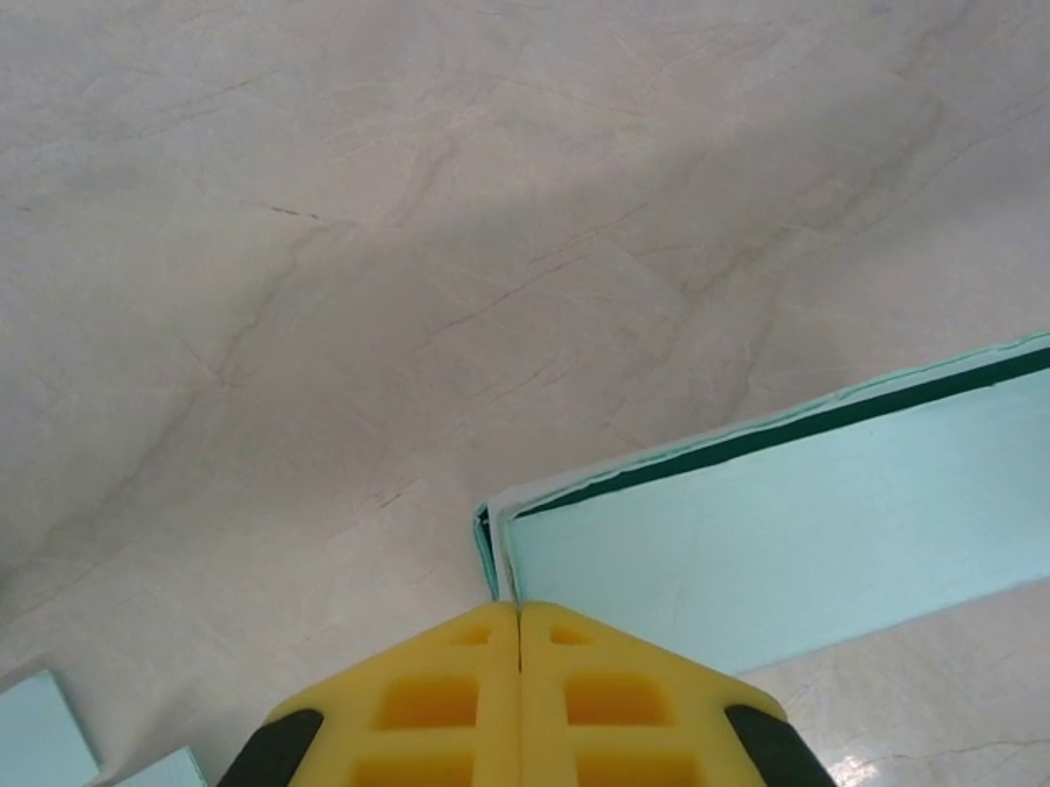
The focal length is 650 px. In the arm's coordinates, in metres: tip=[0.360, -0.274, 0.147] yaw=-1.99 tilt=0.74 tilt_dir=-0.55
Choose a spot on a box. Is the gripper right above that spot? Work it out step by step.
Box: at (788, 525)
Going straight down, the gripper lands at: (475, 608)
Gap right in the image ≈ 0.053 m
Gap up in the image ≈ 0.017 m
Image right, in the arm's axes = (cos(yaw), sin(yaw)) = (cos(-1.99), sin(-1.99)) = (-0.407, -0.913)
Image up, in the arm's axes = (-sin(yaw), cos(yaw)) = (0.913, -0.407)
Move = gap right × image right + gap up × image up = 0.053 × (-0.407, -0.913) + 0.017 × (0.913, -0.407) = (-0.006, -0.055) m
Target = tip + move = (0.360, -0.274) + (-0.006, -0.055) = (0.354, -0.329) m
Distance to move = √((-0.006)² + (-0.055)²) = 0.055 m
Lined up (within 0.02 m)? 0.055 ≥ 0.02, so no
